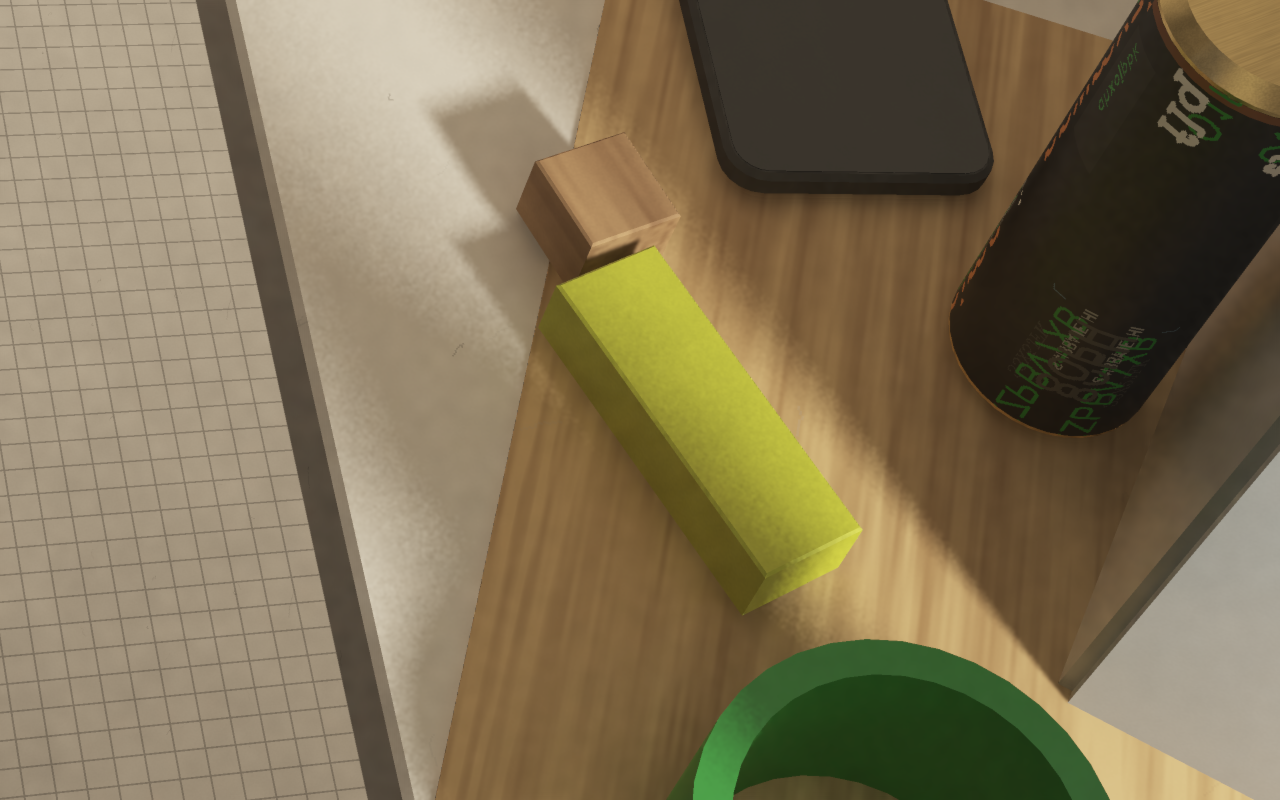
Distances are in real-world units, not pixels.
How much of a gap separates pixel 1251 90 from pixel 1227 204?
0.034 metres

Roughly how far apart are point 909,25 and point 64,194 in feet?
2.519

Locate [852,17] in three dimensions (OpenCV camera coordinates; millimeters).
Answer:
(55, -98, 774)

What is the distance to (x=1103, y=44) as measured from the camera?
806mm

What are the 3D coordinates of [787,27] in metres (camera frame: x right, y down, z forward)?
(0.037, -0.095, 0.766)

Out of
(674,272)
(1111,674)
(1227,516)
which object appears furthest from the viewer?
(674,272)

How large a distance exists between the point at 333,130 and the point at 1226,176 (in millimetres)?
214

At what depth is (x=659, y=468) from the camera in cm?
68.2

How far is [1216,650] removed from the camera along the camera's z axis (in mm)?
653

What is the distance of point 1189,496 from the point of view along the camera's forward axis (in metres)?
0.648

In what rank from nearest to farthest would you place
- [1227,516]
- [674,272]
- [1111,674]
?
[1227,516], [1111,674], [674,272]

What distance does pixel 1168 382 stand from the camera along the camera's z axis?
74.8 cm

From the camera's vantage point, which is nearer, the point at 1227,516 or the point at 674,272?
the point at 1227,516

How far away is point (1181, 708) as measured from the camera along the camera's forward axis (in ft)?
2.208

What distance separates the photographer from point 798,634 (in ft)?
2.225

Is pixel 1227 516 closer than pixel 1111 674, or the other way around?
pixel 1227 516

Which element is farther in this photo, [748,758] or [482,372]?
[482,372]

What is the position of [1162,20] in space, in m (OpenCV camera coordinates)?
(0.109, -0.079, 0.629)

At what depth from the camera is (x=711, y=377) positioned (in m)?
0.687

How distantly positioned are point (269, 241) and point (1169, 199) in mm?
210

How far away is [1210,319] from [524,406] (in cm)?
17.6

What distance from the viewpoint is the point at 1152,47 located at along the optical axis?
2.079 ft

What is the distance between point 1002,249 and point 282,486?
751 millimetres
